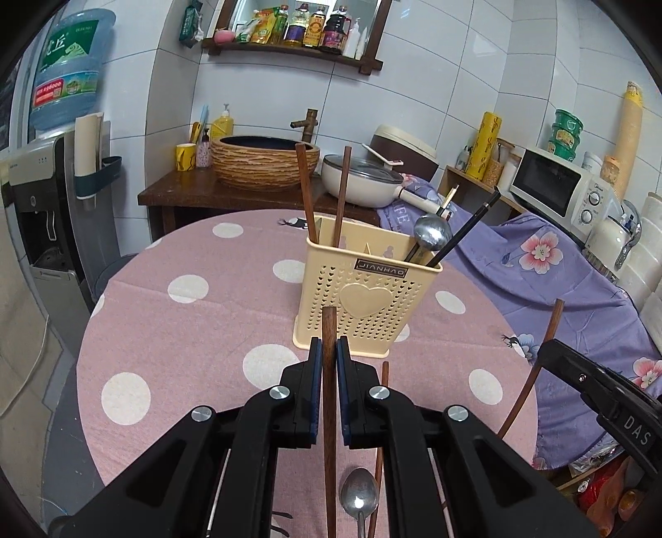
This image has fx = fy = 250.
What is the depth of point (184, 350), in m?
0.269
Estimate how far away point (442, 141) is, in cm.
107.5
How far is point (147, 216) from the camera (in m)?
0.703
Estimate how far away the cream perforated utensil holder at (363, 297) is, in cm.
27.1
